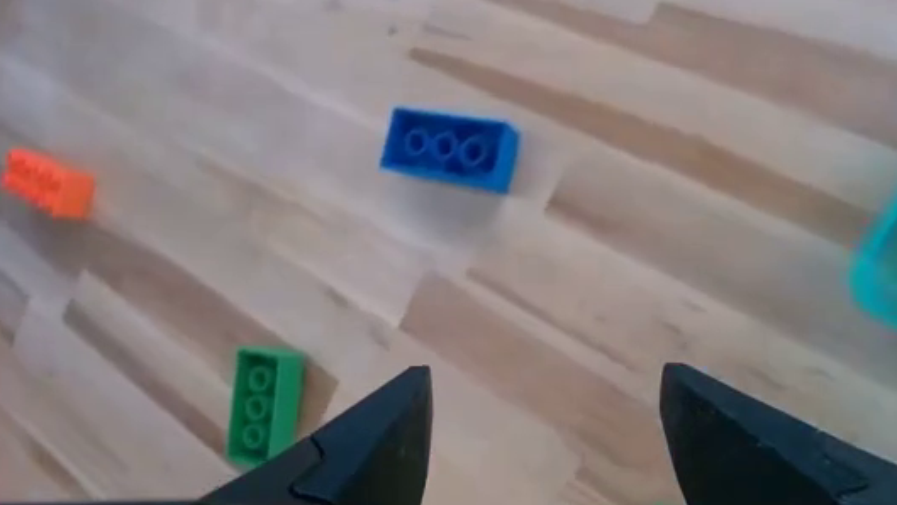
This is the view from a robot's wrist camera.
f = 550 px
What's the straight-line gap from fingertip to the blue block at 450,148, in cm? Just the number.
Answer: 19.5
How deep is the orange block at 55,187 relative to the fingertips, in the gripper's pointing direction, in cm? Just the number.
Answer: 28.2
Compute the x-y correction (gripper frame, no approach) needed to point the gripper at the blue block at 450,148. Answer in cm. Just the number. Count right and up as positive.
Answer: (-3.6, 2.7)
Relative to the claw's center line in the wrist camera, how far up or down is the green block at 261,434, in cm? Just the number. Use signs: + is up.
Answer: -12.5
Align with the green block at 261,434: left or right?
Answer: left
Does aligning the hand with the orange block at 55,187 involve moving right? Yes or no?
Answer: No.
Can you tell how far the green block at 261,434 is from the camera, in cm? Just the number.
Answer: 30.5
